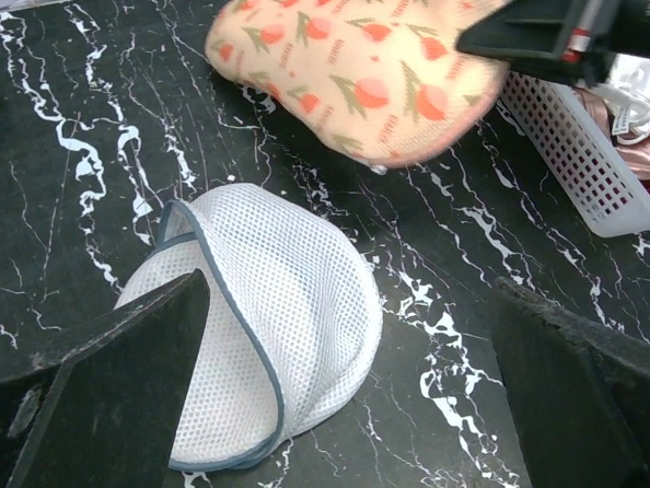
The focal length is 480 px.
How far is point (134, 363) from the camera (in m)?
0.10
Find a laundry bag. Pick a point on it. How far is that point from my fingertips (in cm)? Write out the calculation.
Where the fingertips would meet: at (345, 289), depth ~ 14.9 cm
Laundry bag: at (293, 326), depth ~ 31.9 cm
Ahead = object depth - fingertip depth = 31.9 - 14.9 = 17.0 cm
Right of the fingertips ~ -3.7 cm
Down from the fingertips ~ 4.6 cm
Total distance = sqrt(ahead**2 + right**2 + down**2) = sqrt(17.0**2 + (-3.7)**2 + 4.6**2) = 18.0 cm
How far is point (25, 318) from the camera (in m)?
0.35
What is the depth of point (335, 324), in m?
0.35
